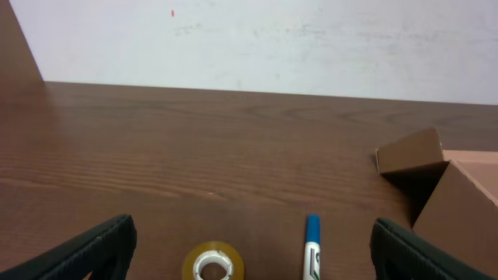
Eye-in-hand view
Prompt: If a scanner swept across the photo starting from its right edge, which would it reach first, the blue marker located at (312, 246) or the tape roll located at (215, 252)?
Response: the blue marker

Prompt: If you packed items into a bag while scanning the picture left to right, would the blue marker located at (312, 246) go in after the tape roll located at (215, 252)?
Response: yes

